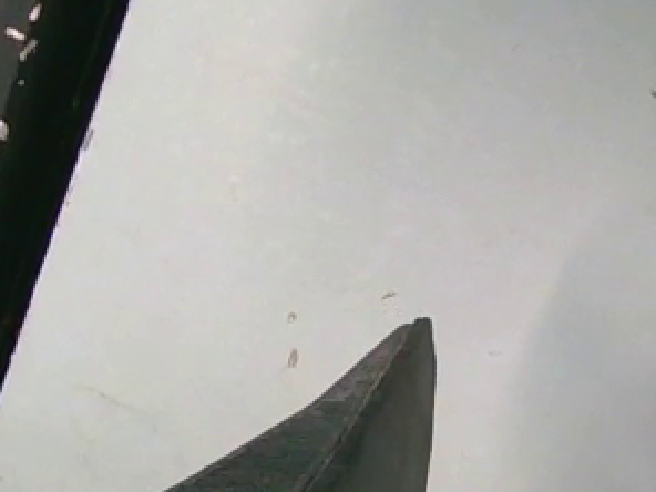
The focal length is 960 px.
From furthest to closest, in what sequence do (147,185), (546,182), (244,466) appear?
1. (147,185)
2. (546,182)
3. (244,466)

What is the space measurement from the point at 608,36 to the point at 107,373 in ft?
0.413

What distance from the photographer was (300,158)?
196 millimetres

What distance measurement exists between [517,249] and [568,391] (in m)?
0.032

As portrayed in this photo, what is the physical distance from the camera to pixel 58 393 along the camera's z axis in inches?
8.77

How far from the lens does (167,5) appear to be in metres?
0.197

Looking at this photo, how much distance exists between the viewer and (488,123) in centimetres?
18.4

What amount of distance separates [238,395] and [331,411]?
0.106 m

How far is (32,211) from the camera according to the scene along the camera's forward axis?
215mm

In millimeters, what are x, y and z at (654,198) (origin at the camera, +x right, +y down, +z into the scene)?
(63, -9, 178)

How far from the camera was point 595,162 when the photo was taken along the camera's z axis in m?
0.180

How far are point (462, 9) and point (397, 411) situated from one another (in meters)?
0.094

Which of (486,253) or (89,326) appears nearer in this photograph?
(486,253)

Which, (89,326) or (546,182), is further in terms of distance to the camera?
(89,326)

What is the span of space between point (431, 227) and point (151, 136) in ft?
0.192

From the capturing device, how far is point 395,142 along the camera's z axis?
0.190m

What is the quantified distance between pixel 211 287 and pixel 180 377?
0.022 m

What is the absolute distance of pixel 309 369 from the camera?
206mm

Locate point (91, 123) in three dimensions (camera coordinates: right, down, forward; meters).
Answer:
(-0.046, -0.025, 0.208)

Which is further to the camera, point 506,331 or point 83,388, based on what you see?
point 83,388

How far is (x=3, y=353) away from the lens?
22.6 cm

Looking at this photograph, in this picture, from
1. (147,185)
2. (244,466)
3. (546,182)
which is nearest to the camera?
(244,466)

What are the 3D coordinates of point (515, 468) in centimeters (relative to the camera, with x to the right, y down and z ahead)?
(3.9, 4.7, 19.8)
